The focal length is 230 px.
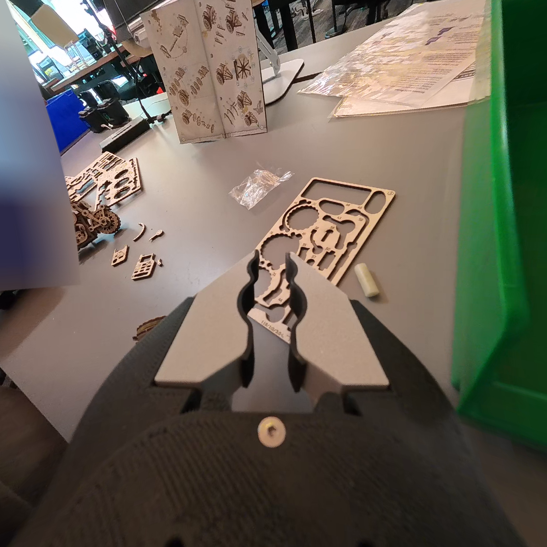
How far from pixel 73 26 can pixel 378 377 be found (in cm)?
345.9

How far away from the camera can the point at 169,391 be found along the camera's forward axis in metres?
0.061

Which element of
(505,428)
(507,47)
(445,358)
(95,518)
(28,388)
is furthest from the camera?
(28,388)

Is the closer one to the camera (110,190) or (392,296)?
(392,296)

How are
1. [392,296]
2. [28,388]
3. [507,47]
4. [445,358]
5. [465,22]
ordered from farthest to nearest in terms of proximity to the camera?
[465,22] → [28,388] → [507,47] → [392,296] → [445,358]

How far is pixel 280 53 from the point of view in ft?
8.650

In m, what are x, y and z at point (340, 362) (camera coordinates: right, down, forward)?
(0.020, 0.027, 0.069)

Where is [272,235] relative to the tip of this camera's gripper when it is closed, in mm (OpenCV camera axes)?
(-1, -24, 79)

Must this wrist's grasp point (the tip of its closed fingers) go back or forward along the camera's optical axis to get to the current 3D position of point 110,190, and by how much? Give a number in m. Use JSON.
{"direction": "forward", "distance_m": 0.285}

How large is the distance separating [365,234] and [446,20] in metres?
0.425

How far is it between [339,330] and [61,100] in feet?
3.830

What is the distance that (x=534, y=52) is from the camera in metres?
0.183

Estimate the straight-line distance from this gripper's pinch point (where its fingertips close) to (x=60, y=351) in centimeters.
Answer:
27.3

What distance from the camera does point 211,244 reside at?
0.260 meters

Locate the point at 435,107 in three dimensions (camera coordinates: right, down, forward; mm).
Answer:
(179, -183, 253)

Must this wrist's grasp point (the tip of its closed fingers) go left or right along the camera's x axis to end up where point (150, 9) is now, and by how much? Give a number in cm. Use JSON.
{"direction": "left", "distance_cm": 18.7}

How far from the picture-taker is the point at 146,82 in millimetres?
2118

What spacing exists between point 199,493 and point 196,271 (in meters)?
0.220

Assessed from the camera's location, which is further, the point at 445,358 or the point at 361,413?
the point at 445,358

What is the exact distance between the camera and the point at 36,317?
304mm

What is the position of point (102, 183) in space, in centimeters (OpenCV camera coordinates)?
(-34.7, -18.3, 46.5)

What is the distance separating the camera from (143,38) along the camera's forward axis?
0.371m

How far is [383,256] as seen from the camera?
18.1 cm

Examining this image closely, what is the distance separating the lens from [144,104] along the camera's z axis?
2.426 ft

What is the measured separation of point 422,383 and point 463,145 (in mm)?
247

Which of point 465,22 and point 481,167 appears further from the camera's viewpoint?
point 465,22

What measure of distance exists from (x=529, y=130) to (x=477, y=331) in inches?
9.28
